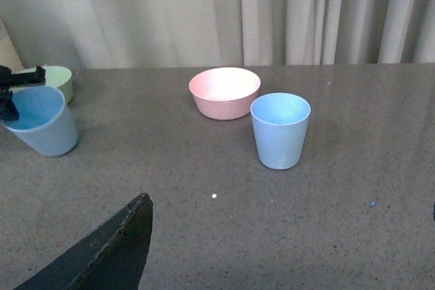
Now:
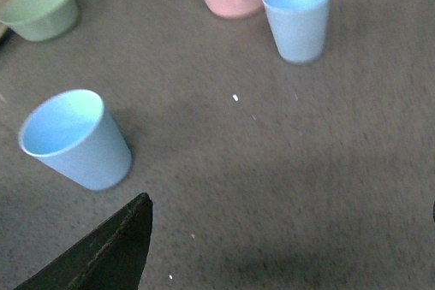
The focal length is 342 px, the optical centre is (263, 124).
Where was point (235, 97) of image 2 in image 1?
[213, 194]
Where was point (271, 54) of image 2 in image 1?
[252, 158]
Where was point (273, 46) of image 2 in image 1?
[254, 151]
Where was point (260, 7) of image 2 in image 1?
[246, 115]
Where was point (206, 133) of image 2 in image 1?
[182, 227]
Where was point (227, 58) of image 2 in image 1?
[210, 157]
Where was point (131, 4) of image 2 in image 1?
[124, 94]
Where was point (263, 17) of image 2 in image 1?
[247, 123]
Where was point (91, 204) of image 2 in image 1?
out of view
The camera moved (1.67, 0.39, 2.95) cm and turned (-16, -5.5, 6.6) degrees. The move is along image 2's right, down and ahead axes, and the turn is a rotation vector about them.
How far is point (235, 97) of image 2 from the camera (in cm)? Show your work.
Match in image 1: (213, 194)
Lens distortion: small
With the camera's turn undone = (213, 194) rotated by (16, 5.5, -6.6) degrees = (250, 101)
Disparity in x = 250 - 235 = 15 px
Pixels from centre = 250 - 263 = -13 px
Depth = (focal length × move right - pixels from centre × move ahead) / disparity = (342 × 1.67 - (-13) × 2.95) / 15 = (571.14 - (-38.35)) / 15 = 609.49 / 15 = 40.6 cm
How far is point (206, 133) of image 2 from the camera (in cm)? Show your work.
Match in image 1: (182, 227)
Lens distortion: small
With the camera's turn undone = (182, 227) rotated by (16, 5.5, -6.6) degrees = (225, 134)
Disparity in x = 225 - 206 = 19 px
Pixels from centre = 225 - 263 = -38 px
Depth = (focal length × move right - pixels from centre × move ahead) / disparity = (342 × 1.67 - (-38) × 2.95) / 19 = (571.14 - (-112.1)) / 19 = 683.24 / 19 = 36.0 cm
